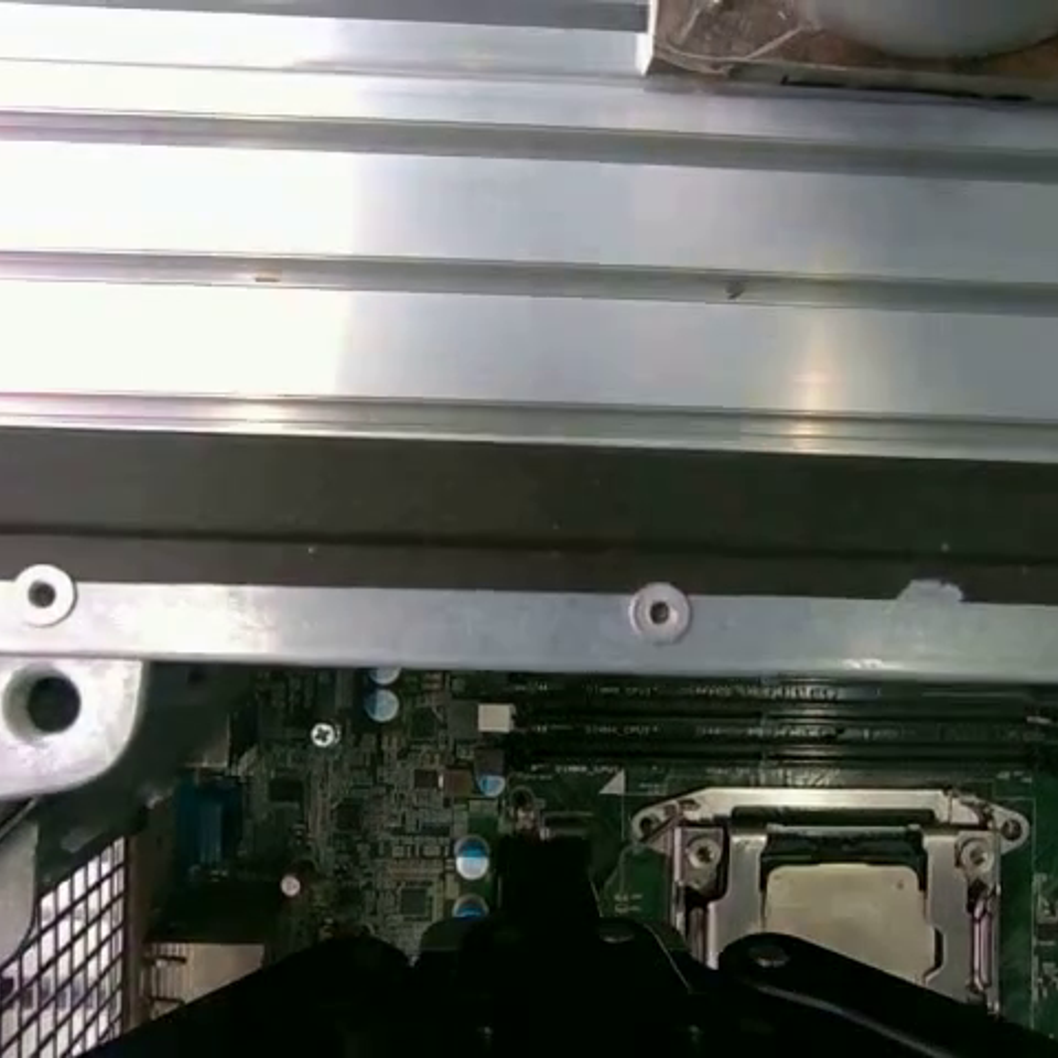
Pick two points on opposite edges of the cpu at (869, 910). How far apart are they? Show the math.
True span ≈ 4.5 cm
Edges: (769, 875), (935, 933)
Apparent span = √((935 − 769)² + (933 − 875)²) = 176 px
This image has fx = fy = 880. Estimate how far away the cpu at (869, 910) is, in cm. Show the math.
Depth = focal length × true span / apparent span = 880 × 4.5 / 176 = 22.5 cm
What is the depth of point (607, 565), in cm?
7.2
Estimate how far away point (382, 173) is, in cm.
24.7
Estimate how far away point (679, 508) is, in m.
0.072
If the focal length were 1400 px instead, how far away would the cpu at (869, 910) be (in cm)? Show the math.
Depth = focal length × true span / apparent span = 1400 × 4.5 / 176 = 35.8 cm
